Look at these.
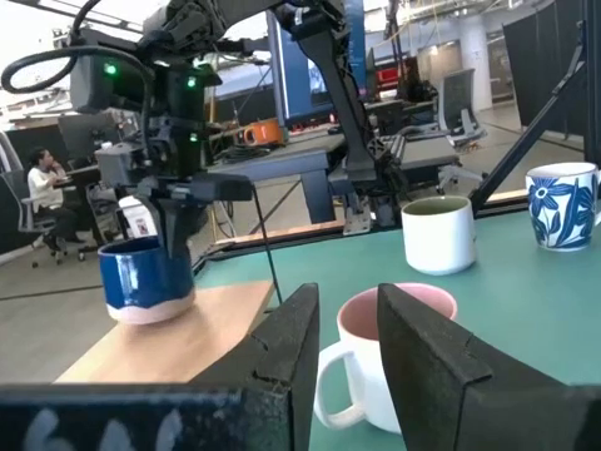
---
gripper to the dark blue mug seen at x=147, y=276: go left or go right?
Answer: left
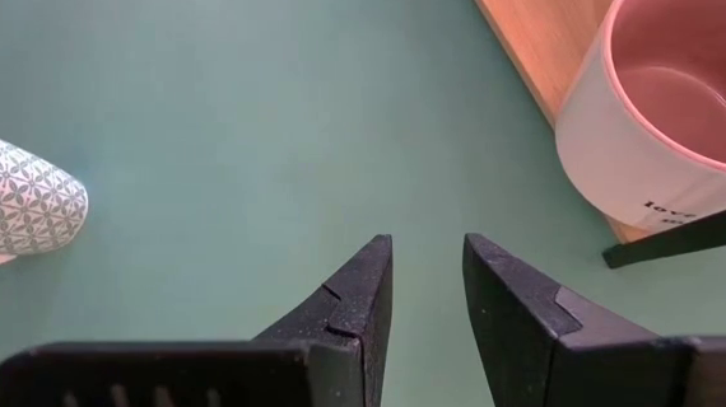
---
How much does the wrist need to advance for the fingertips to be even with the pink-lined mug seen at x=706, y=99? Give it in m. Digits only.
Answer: 0.123
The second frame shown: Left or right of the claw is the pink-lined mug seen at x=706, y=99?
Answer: right
